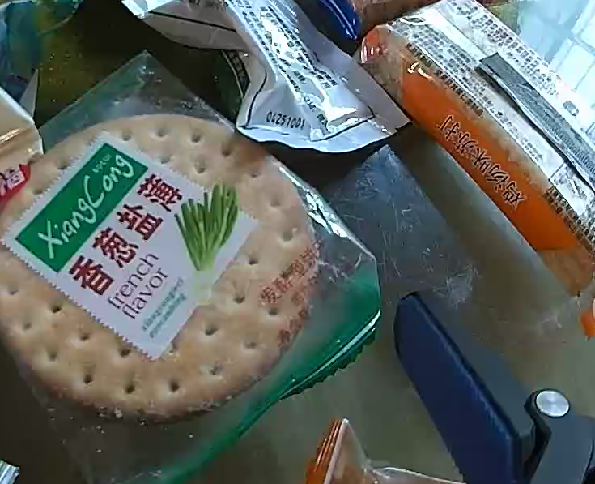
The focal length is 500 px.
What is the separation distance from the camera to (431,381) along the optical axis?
3.95 inches

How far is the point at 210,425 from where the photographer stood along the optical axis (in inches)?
3.65

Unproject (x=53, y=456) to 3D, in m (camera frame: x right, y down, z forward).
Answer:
(-0.061, 0.061, 0.114)

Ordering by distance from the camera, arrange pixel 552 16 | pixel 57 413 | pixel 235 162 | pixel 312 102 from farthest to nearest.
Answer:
pixel 552 16
pixel 312 102
pixel 235 162
pixel 57 413

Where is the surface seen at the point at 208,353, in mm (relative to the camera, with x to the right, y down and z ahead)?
(-17, 22, 95)

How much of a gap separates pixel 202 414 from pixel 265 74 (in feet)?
0.28

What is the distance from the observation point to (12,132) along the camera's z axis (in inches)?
3.47

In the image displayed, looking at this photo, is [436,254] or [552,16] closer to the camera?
[436,254]

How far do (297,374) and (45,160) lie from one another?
0.244 feet

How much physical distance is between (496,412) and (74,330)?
0.08 meters

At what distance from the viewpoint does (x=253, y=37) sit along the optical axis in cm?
12.7

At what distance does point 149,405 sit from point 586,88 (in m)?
0.23

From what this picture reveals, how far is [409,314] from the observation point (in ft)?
0.36

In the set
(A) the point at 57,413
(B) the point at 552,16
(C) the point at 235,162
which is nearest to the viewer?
(A) the point at 57,413

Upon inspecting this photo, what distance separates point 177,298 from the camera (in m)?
0.10

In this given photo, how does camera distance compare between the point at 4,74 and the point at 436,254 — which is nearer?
the point at 4,74

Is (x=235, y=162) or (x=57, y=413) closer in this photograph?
(x=57, y=413)

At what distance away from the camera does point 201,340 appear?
9.6 centimetres

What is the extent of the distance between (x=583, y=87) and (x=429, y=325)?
0.18m

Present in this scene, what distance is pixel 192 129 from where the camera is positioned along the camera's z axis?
0.11m

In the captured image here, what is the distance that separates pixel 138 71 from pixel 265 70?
0.03 meters

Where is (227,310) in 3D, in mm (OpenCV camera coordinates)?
(-14, 14, 99)

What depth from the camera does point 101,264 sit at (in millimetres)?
97
